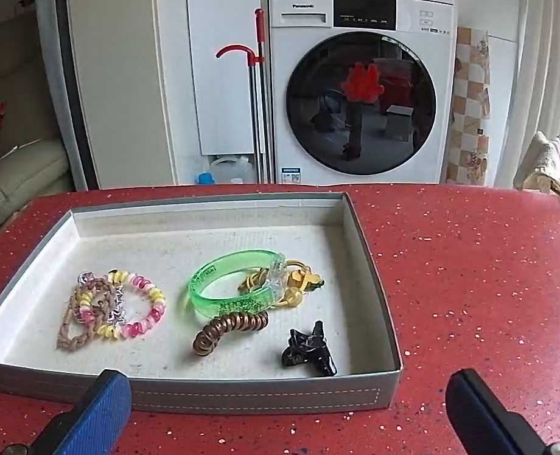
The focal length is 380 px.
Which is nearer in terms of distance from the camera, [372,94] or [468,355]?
[468,355]

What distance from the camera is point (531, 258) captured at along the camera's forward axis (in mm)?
314

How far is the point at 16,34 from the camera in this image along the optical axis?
1.112 meters

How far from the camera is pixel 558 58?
78.8 centimetres

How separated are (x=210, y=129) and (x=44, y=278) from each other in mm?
1068

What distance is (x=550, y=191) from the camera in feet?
2.319

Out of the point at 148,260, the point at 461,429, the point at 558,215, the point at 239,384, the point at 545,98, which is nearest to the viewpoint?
the point at 461,429

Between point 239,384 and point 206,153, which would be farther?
point 206,153

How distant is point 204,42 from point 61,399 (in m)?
1.189

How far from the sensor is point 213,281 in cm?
29.9

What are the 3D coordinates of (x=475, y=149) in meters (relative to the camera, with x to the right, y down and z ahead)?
(0.725, -0.309, 1.247)

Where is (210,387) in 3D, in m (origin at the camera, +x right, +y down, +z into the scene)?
(-0.036, 0.082, 0.179)

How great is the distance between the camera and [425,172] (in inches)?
50.58

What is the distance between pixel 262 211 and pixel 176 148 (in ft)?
2.504

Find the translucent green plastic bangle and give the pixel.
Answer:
(231, 287)

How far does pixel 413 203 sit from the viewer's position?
414mm

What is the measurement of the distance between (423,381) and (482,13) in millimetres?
1436

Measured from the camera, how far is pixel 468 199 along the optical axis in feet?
1.386
